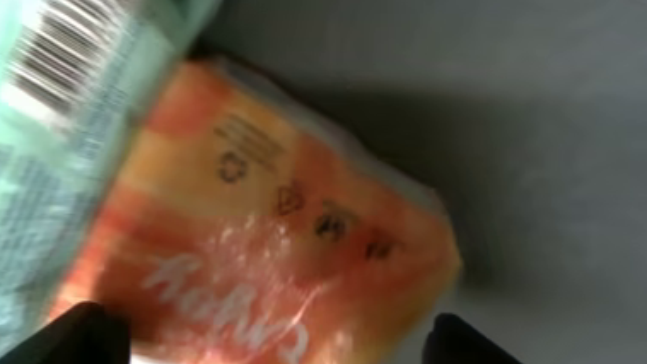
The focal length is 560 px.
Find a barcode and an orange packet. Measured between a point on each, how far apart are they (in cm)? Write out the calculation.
Barcode: pixel (65, 53), depth: about 9.5 cm
Orange packet: pixel (270, 258), depth: about 9.1 cm
Difference across the image: about 4.9 cm
Depth difference = 9.5 - 9.1 = 0.4 cm
Straight-line distance = sqrt(difference across the image^2 + depth difference^2) = sqrt(4.9^2 + 0.4^2) = 4.9 cm
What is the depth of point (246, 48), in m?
0.109
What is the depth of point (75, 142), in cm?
9.7
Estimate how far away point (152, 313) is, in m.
0.094
